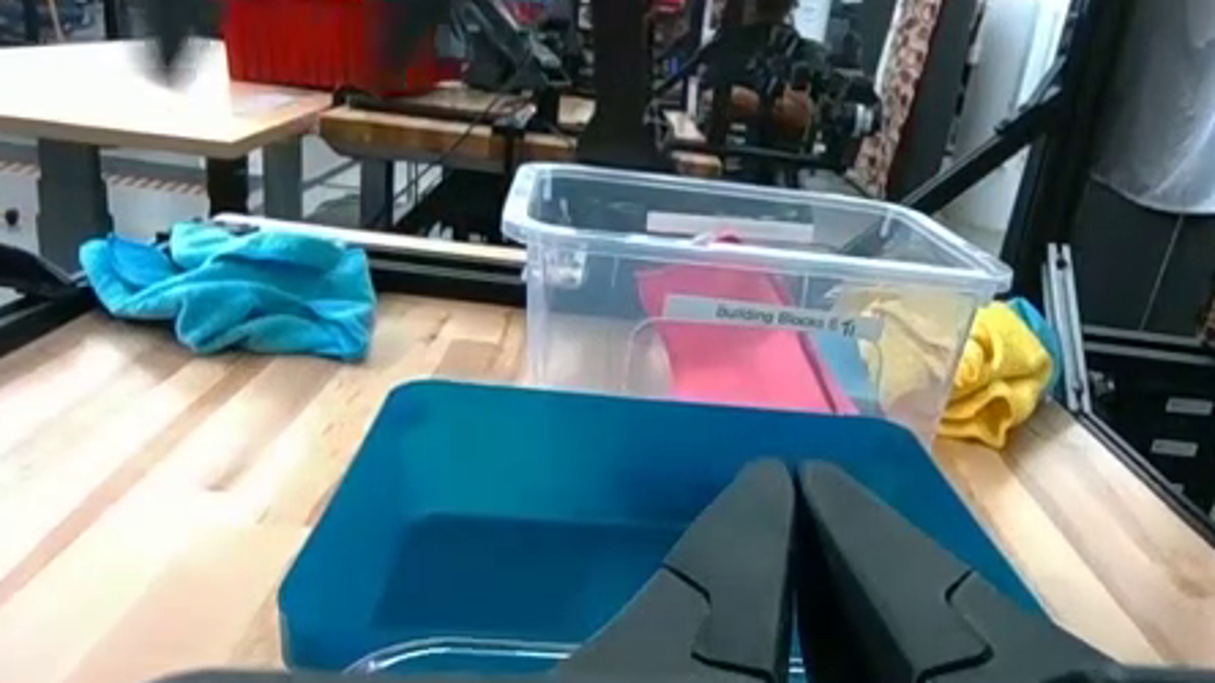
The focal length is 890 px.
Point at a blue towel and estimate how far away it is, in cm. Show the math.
Location: (266, 290)
Edge pixels: (90, 283), (373, 295)
Span in the image = sqrt((373 - 90)^2 + (295 - 283)^2) = 283 px
True span ≈ 18.5 cm
Distance = focal length * true span / span in the image = 890 * 18.5 / 283 = 58.2 cm
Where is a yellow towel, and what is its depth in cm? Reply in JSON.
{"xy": [1006, 364], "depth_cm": 65.7}
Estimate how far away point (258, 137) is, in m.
1.48
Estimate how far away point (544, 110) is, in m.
2.01
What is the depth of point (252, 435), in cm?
48.9
